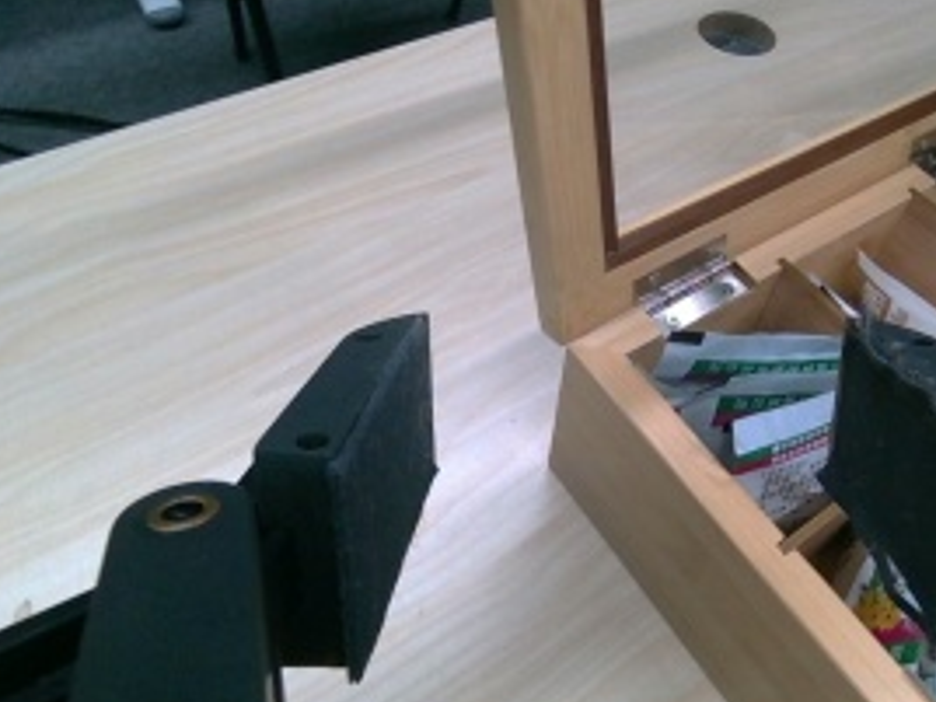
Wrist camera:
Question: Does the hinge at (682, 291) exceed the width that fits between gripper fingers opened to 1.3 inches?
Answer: No

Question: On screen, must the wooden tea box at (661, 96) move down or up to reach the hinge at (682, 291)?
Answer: Down

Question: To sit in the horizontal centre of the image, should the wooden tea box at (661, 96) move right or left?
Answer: Left

